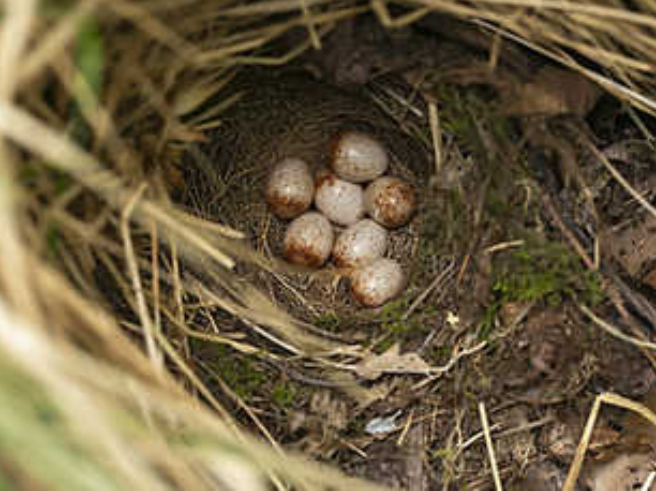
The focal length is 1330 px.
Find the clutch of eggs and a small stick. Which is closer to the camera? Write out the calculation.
Clutch of eggs: pixel (348, 211), depth ~ 42.3 cm
Small stick: pixel (138, 279), depth ~ 31.7 cm
Comparison: 31.7 < 42.3
Answer: small stick
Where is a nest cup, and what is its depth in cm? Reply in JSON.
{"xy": [307, 138], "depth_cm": 41.9}
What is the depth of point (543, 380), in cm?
35.6
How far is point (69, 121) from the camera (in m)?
0.296
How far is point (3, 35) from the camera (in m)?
0.268
